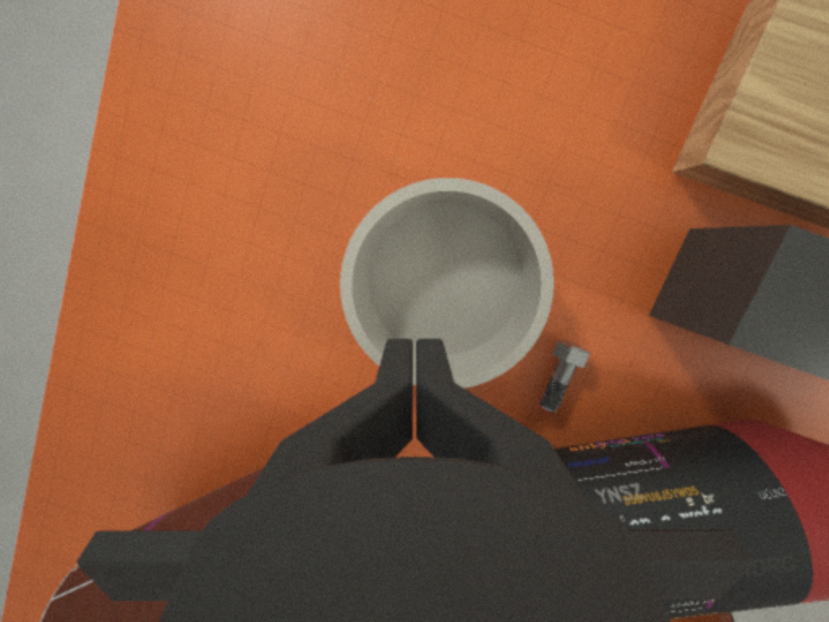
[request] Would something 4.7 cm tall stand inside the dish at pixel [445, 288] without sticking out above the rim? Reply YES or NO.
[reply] NO.
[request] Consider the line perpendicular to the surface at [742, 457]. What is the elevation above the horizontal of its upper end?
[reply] 21 degrees.
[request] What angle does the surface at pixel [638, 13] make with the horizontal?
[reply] 0 degrees.
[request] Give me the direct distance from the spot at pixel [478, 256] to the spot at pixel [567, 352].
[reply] 5.1 cm.
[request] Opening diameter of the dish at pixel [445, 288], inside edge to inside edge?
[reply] 6.4 cm.
